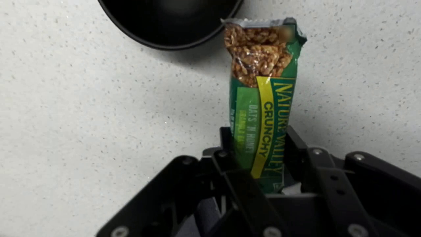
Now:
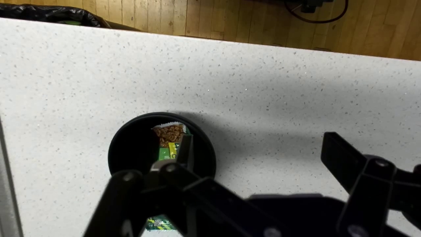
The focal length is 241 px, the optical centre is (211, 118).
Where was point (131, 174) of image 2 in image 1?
on the gripper
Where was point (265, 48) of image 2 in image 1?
out of view
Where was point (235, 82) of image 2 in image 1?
out of view
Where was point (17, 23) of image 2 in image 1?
out of view
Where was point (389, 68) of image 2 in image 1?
out of view
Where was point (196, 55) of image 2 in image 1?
out of view
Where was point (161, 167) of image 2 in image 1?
on the gripper
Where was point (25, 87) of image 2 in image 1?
out of view
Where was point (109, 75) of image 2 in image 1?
out of view
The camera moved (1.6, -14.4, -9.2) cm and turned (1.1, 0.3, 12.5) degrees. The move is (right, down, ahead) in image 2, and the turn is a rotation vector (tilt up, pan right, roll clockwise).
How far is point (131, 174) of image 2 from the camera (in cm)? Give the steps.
Same point in image 1: it moves with the camera, so can't triangulate
Depth by eye ≈ 10.9 cm
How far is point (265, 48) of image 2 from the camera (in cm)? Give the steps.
Same point in image 1: out of view, so can't triangulate
Depth by eye ≈ 28.9 cm
